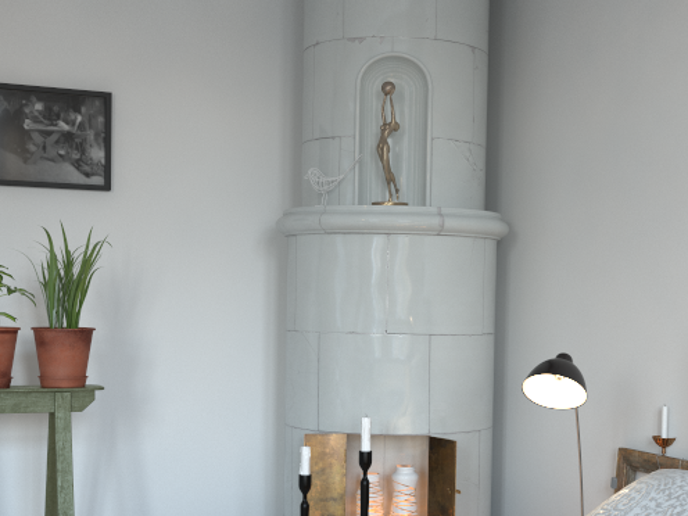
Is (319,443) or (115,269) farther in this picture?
(115,269)

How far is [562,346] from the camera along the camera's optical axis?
3939mm

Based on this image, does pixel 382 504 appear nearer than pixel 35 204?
Yes

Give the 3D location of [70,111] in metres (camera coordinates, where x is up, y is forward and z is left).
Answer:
(0.48, 4.20, 0.91)

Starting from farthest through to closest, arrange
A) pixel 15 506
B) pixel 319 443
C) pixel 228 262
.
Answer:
pixel 228 262 → pixel 15 506 → pixel 319 443

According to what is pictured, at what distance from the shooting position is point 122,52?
14.1 feet

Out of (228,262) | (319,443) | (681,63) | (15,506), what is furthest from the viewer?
(228,262)

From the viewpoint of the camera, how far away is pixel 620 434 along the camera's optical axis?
11.9 ft

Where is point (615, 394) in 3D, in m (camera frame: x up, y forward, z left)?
(-0.41, 3.66, -0.82)

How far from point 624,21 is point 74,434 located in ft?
7.35

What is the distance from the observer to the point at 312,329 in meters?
3.93

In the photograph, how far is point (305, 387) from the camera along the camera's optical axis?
3951mm

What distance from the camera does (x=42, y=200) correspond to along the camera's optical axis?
4.17m

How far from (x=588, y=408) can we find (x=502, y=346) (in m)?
0.58

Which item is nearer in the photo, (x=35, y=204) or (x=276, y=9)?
(x=35, y=204)

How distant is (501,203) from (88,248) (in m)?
1.45

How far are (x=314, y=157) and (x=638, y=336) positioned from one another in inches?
47.6

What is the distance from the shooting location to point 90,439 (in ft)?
13.8

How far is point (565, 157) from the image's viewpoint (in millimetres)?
3967

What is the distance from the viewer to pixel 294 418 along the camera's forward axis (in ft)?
13.1

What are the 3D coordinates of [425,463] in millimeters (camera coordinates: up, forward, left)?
(-684, 4039, -269)

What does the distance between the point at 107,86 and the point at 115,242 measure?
524 millimetres

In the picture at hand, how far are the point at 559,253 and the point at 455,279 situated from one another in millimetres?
368
